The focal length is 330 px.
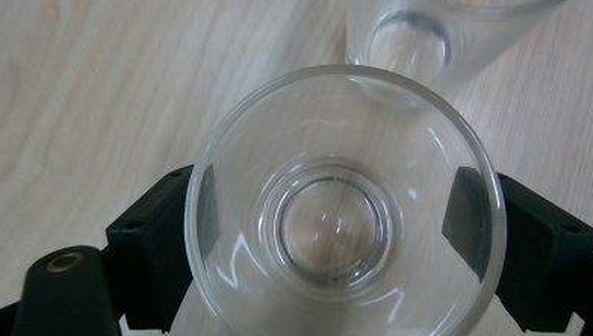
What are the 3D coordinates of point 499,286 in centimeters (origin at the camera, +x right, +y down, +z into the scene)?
(5.1, 3.0, 8.1)

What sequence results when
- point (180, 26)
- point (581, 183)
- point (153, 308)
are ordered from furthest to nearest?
point (180, 26)
point (581, 183)
point (153, 308)

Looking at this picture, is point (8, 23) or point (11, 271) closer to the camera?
point (11, 271)

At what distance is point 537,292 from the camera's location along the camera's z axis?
0.225 ft

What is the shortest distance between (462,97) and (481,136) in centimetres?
2.3

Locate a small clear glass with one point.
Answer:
(338,218)

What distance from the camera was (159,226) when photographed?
0.236 ft

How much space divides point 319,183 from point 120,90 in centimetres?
12.2

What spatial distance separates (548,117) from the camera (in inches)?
6.47

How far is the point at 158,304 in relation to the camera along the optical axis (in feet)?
0.234

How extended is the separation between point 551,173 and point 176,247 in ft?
0.575

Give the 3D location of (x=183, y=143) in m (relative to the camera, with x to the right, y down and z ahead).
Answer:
(-0.059, -0.013, 0.173)

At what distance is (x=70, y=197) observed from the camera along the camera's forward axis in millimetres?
170

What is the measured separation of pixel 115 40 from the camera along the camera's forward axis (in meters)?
0.188

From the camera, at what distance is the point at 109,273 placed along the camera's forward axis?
2.64 inches

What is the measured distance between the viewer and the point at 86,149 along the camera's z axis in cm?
17.5

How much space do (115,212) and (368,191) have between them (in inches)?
4.97
